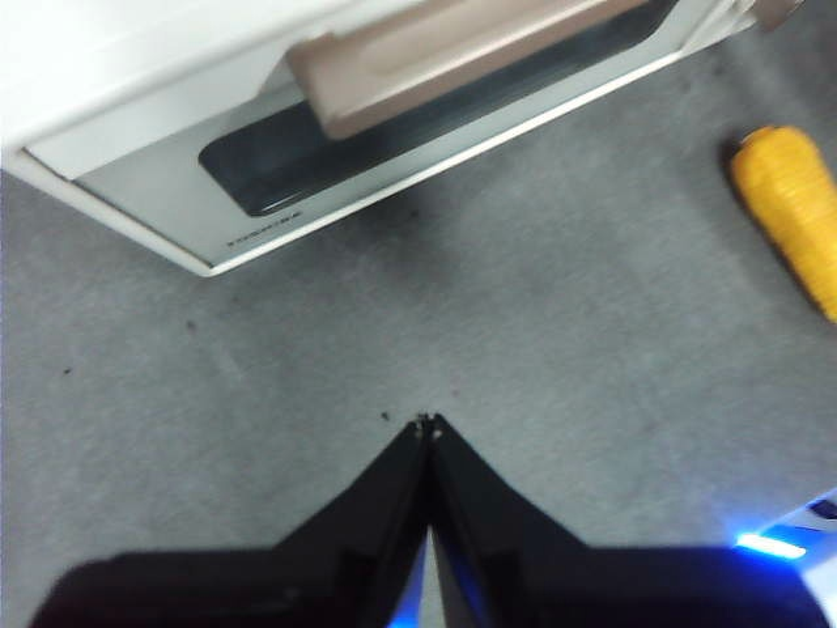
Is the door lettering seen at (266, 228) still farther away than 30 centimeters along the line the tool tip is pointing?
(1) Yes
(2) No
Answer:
(2) No
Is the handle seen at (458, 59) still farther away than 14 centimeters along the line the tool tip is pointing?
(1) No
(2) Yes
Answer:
(1) No
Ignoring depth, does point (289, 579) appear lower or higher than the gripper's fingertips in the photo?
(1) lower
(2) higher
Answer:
(1) lower
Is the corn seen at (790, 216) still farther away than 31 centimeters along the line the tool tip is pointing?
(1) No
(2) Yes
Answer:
(1) No
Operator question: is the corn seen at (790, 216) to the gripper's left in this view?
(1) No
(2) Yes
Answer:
(1) No
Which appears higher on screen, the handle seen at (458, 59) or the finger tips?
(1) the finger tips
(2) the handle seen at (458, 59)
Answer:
(2) the handle seen at (458, 59)
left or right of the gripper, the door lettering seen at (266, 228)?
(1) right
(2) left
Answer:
(2) left
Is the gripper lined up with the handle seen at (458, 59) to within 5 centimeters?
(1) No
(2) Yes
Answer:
(1) No
